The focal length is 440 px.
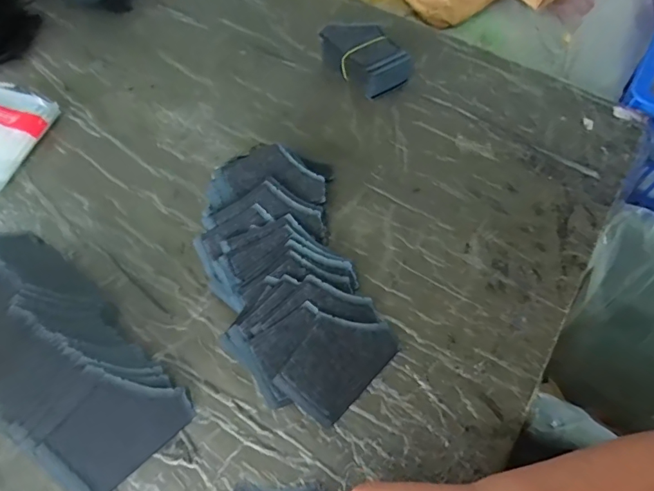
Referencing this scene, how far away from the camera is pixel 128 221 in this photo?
484 millimetres

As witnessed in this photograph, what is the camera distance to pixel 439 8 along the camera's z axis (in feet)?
2.358

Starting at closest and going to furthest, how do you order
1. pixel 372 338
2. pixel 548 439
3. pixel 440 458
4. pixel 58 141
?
pixel 440 458, pixel 372 338, pixel 548 439, pixel 58 141

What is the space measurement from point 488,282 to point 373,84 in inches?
11.07

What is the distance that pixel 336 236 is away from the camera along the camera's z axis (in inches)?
18.69

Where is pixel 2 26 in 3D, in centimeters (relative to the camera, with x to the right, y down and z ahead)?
(-45.5, -30.7, 62.2)

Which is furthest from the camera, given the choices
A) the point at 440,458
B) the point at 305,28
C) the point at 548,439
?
the point at 305,28

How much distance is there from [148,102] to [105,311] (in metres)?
0.296

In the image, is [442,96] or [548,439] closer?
[548,439]

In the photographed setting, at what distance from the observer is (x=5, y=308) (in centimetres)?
36.6

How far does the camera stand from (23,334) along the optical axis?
36.3 centimetres

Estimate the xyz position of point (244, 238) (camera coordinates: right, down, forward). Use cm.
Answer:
(-8.2, -0.7, 43.9)

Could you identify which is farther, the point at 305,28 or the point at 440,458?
the point at 305,28

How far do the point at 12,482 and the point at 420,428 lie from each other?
333 mm

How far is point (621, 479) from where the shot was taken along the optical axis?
27.7 cm

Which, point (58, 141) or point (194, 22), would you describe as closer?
point (58, 141)

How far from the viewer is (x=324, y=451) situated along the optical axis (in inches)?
14.46

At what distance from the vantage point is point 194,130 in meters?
0.553

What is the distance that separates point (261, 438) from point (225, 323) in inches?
4.34

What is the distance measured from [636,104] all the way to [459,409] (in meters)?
0.468

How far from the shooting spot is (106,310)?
41.3 cm

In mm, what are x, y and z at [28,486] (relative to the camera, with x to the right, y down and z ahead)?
(-239, 192, 354)

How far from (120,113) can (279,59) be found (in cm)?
22.3
